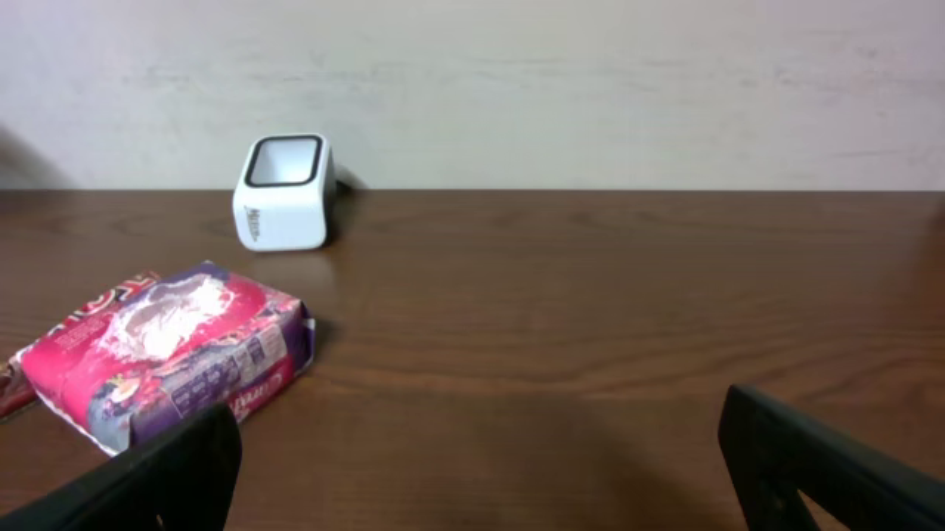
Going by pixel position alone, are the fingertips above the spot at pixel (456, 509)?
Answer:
Yes.
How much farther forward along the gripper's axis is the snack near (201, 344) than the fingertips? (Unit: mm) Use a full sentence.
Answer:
Measured along the approach axis, the fingertips are short of the snack near (201, 344) by 163 mm.
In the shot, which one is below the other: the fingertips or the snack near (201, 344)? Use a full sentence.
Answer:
In the shot, the fingertips are below the snack near (201, 344).
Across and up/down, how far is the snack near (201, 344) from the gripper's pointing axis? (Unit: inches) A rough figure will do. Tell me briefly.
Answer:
Go 6 in left and 4 in down.
